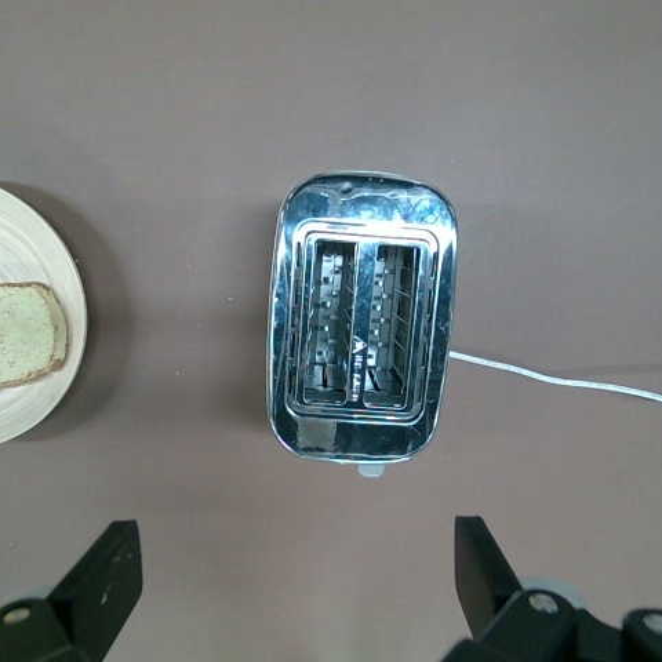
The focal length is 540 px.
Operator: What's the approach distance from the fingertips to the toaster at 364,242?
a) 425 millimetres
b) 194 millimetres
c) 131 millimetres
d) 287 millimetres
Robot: d)
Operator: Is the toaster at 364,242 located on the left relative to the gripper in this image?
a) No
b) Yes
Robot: a)
